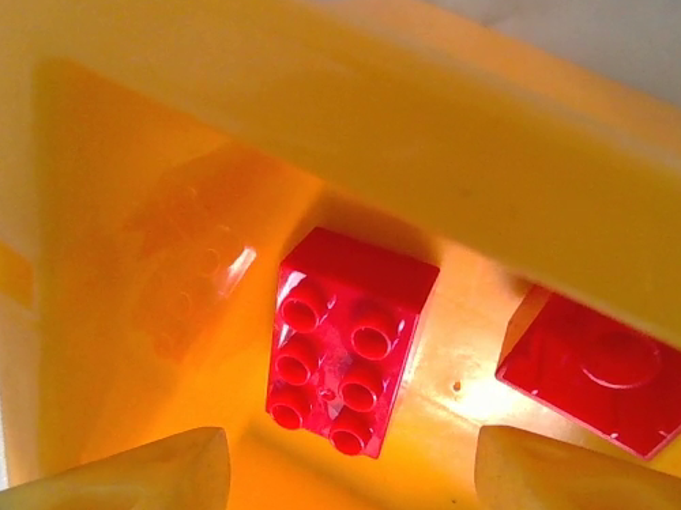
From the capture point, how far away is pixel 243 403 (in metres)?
0.167

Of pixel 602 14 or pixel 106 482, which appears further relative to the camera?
pixel 602 14

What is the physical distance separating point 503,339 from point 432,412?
0.110 feet

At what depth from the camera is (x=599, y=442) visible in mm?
129

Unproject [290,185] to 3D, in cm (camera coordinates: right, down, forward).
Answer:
(-1.1, -1.6, 12.1)

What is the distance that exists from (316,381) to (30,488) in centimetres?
6.8

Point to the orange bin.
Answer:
(90, 189)

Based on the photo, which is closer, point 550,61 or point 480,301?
point 550,61

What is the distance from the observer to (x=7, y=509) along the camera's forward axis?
0.211 ft

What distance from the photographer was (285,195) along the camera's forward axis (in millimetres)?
121

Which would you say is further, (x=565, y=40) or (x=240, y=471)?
(x=240, y=471)

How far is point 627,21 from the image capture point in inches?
3.56

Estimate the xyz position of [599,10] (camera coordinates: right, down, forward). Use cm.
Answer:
(4.5, -4.3, 9.1)

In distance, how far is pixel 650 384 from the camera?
0.091m

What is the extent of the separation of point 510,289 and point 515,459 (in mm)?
50

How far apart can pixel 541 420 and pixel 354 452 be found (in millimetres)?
47

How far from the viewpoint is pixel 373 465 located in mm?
166

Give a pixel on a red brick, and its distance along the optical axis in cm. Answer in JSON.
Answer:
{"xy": [349, 342], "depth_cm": 11.7}

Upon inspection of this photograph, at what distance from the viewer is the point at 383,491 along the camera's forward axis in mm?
169
